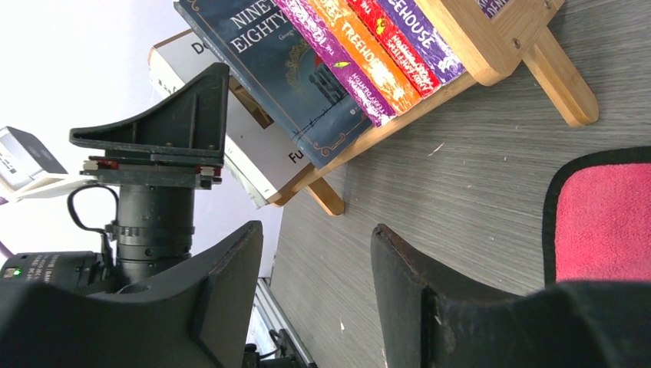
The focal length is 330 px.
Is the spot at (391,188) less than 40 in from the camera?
Yep.

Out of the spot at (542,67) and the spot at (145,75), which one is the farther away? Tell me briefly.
Farther: the spot at (145,75)

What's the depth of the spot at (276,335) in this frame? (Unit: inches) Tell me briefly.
Roughly 26.2 in from the viewpoint.

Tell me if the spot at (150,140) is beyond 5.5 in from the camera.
Yep.

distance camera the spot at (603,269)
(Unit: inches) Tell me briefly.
Somewhere near 8.2 in.

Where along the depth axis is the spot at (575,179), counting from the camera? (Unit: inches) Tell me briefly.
9.1 in or so.

